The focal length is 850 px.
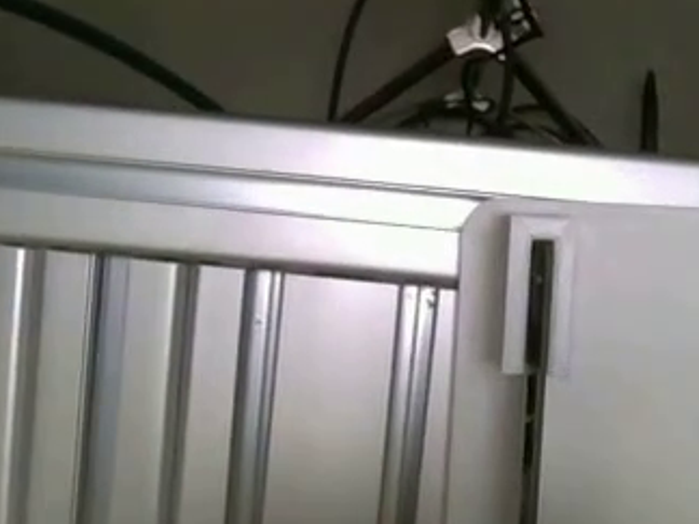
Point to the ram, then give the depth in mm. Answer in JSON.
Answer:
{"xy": [531, 462], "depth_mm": 194}

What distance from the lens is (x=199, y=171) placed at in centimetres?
22.2

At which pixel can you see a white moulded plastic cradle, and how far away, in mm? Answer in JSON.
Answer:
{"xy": [566, 294], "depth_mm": 190}

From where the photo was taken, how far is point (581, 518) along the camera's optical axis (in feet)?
0.662

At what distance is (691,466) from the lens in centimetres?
19.9

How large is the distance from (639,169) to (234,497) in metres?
0.133

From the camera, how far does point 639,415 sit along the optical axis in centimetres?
20.1

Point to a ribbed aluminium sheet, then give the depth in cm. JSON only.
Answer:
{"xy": [108, 440], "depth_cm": 22.3}

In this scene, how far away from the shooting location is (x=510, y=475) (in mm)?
206

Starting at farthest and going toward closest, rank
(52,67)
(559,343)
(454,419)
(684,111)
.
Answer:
(52,67) > (684,111) > (454,419) > (559,343)

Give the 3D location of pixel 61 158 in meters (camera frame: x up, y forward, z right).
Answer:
(0.027, 0.225, -0.074)

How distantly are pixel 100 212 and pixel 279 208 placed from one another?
0.046 metres

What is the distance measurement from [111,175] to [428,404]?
0.101 meters

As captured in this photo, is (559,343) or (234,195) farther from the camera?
(234,195)

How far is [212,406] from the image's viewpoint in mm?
221

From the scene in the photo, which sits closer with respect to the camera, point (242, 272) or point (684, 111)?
point (242, 272)

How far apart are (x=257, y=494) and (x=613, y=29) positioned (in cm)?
94.1

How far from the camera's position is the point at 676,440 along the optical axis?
0.200 m

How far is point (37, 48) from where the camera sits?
1.092 metres

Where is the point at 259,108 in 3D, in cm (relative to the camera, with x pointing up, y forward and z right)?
(18.9, 106.3, -10.9)
